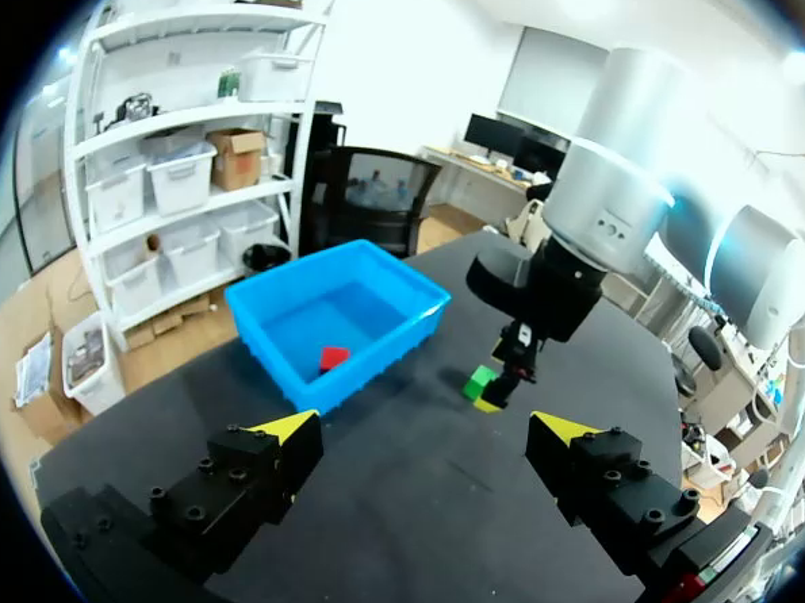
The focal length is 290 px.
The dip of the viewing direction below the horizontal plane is 37°.
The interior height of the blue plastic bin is 2.7 inches.
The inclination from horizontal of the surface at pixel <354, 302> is 1°.
